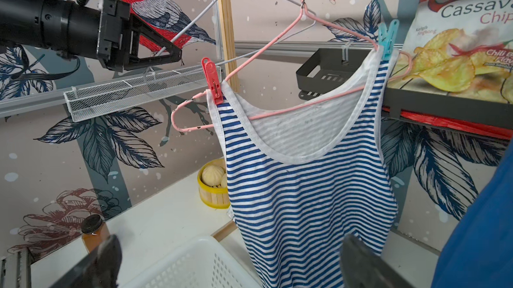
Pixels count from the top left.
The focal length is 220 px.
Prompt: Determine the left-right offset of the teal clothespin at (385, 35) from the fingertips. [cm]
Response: Should be 24.1 cm to the right.

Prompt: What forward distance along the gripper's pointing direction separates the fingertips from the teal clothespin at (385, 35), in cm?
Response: About 30.1 cm along the axis.

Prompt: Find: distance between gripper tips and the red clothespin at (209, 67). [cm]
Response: That's about 19.9 cm.

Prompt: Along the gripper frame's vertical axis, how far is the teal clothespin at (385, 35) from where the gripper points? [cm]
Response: It's 4.6 cm up.

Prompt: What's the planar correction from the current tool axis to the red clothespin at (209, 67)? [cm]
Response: It's 2.5 cm to the left and 2.4 cm up.

